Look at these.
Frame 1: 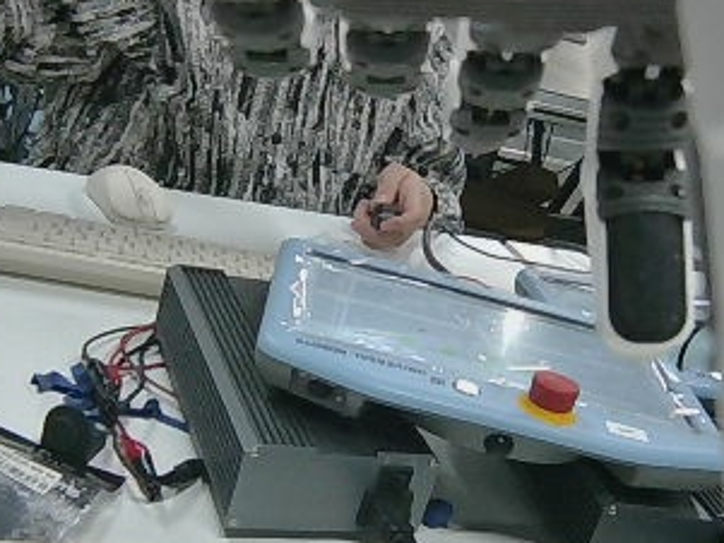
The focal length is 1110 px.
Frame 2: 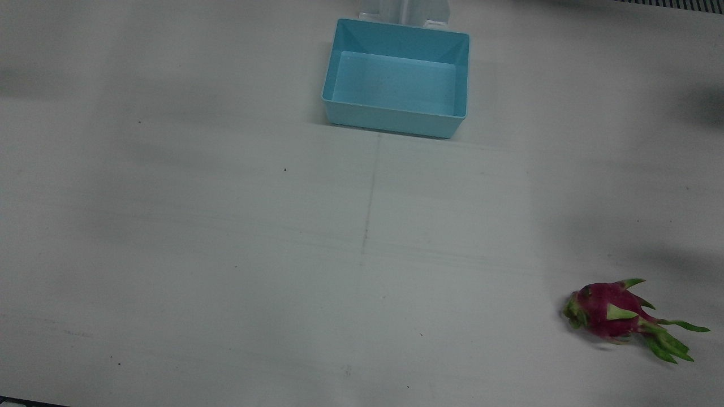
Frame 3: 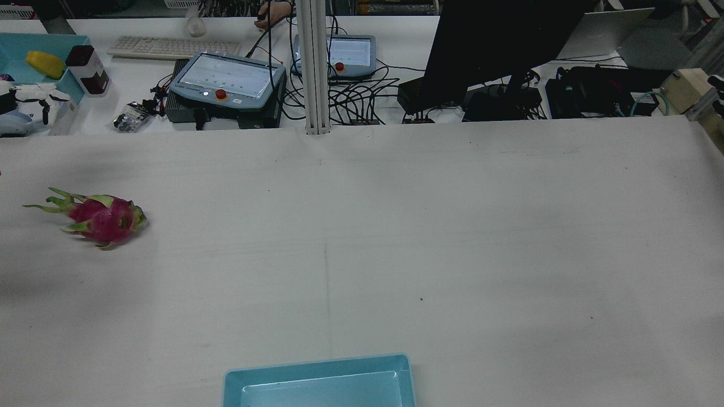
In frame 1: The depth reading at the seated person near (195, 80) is 125.2 centimeters.
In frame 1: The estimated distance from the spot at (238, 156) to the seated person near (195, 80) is 10.3 centimeters.
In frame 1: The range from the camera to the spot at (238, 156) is 129.9 centimeters.
